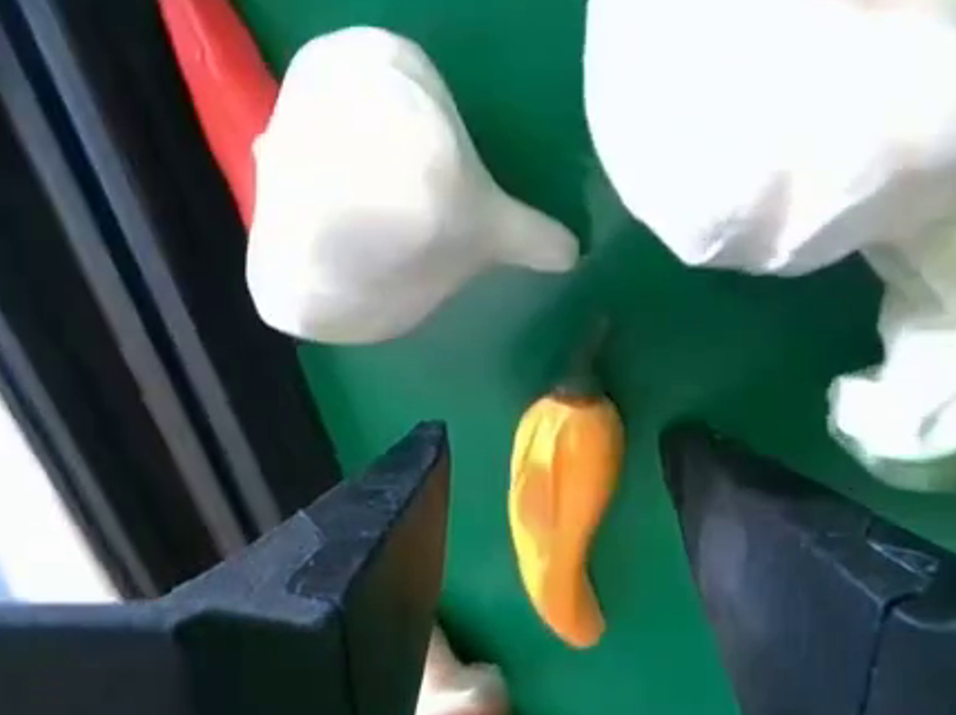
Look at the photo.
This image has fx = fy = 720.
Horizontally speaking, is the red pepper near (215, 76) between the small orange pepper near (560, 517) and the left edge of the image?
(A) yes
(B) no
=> A
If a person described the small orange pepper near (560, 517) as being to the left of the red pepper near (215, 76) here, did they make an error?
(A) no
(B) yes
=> B
